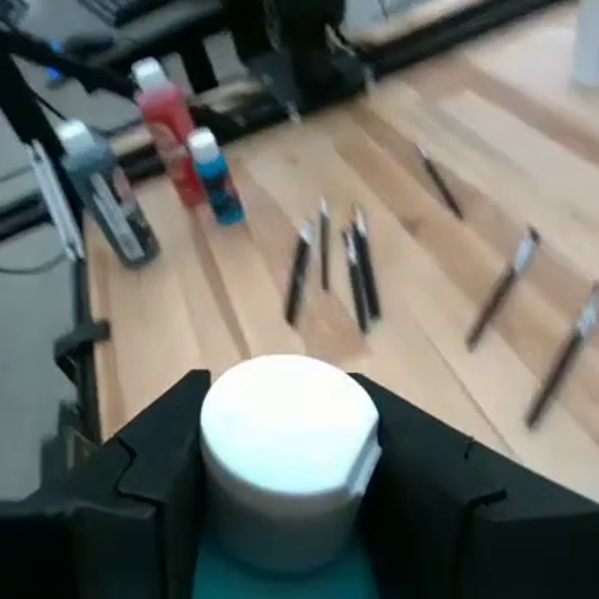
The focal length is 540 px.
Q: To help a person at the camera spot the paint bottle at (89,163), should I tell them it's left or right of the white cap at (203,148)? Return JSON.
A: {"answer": "left"}
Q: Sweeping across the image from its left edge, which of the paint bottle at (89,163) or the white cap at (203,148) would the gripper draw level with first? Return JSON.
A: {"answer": "the paint bottle"}
